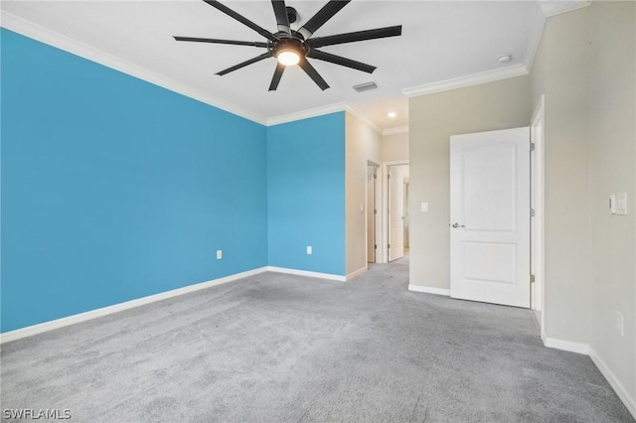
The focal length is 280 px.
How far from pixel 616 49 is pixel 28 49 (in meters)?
4.55

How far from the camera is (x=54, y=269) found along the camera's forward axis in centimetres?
263

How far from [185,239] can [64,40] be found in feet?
7.92

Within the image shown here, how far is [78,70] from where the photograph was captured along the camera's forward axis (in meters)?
2.81

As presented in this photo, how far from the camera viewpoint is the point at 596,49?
6.59ft

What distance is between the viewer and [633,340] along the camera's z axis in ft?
5.06

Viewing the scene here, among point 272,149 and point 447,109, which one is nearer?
point 447,109

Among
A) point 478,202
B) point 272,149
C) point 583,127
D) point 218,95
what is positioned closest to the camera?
point 583,127

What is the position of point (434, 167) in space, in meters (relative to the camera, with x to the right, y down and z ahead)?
(1.59, -0.60, 3.81)

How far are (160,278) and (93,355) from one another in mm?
1391

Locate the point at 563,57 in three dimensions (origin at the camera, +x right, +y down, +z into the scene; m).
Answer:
(1.96, -1.23, 2.23)

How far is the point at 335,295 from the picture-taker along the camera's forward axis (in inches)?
146

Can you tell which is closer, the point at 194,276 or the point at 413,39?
the point at 413,39

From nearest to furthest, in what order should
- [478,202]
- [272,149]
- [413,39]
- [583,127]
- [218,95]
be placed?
[583,127] → [413,39] → [478,202] → [218,95] → [272,149]

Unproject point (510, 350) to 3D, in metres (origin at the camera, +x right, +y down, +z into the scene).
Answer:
(1.54, 1.11, 2.24)

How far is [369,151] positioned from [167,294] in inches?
160

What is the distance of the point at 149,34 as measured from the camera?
2666mm

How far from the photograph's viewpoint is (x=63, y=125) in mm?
2695

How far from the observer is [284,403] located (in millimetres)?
1619

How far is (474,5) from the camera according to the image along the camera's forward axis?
229cm

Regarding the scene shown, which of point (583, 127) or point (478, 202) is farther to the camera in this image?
point (478, 202)

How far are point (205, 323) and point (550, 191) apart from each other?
10.9 feet

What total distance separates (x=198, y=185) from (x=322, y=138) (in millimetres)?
2089
